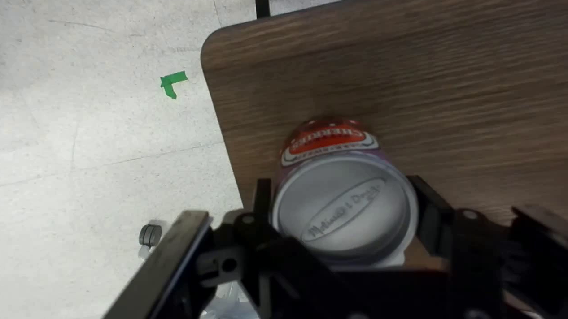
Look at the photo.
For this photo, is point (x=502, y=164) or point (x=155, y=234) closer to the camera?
point (x=502, y=164)
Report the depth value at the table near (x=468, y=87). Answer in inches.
6.4 inches
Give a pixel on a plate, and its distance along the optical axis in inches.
can't see any plate
